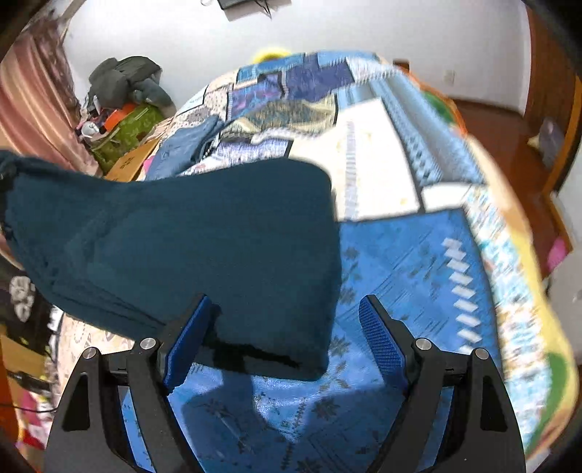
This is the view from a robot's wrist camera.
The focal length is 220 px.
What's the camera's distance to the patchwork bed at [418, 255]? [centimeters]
around 13.9cm
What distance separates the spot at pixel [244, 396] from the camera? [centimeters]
around 10.3cm
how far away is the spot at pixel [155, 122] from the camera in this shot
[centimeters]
around 136.4cm
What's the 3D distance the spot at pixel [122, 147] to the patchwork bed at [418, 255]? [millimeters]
around 1827mm
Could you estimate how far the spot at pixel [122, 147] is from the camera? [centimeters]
around 123.4cm
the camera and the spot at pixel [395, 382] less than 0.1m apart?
yes
